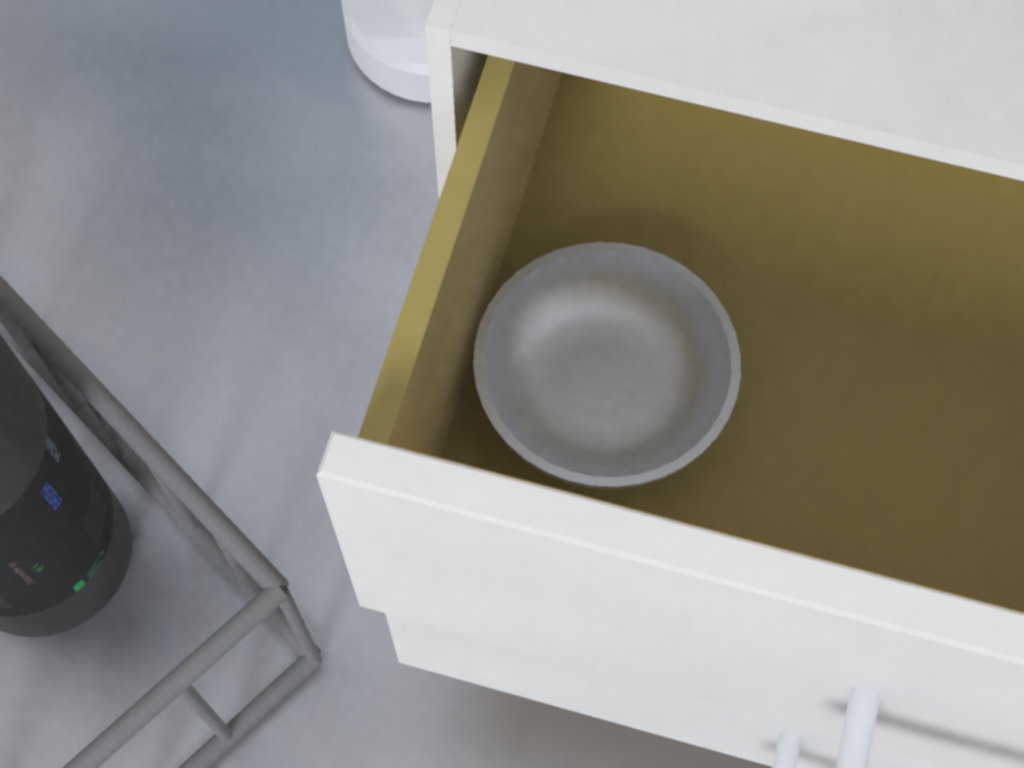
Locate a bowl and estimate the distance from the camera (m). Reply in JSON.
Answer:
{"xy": [607, 365], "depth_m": 0.507}

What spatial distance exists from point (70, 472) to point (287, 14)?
1.156 ft

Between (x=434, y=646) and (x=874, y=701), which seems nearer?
(x=874, y=701)

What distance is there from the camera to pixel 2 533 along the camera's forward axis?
24.68 inches

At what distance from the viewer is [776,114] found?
40.2 centimetres

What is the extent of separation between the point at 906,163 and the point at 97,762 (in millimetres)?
381

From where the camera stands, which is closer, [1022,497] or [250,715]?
[1022,497]

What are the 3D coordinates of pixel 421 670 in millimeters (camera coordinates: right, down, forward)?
(-44, 139, 747)

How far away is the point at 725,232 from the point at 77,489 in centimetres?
31.5

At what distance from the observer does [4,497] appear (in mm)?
607

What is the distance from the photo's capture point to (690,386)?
1.647ft

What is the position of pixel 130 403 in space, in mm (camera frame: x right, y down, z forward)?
(-199, 10, 801)

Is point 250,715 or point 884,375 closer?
point 884,375

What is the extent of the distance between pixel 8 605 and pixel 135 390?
147 mm

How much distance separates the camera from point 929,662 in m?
0.370

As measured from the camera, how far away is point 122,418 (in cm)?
65.6

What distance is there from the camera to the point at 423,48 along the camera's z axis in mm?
847

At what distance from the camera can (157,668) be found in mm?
747
